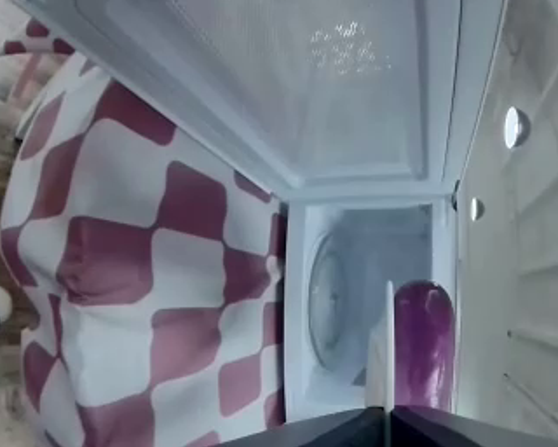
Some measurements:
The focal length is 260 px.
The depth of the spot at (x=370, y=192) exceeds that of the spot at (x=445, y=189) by 5.8 centimeters.
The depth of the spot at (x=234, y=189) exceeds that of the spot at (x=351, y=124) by 10.3 centimeters.
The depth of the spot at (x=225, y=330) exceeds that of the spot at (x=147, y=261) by 6.5 centimeters.
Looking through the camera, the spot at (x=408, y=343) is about 11.4 centimeters away.
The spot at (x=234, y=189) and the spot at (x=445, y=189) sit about 24.7 centimeters from each other.
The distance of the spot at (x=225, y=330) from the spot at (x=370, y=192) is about 23.8 centimeters.
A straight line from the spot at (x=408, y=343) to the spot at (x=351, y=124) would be 18.6 centimeters long.
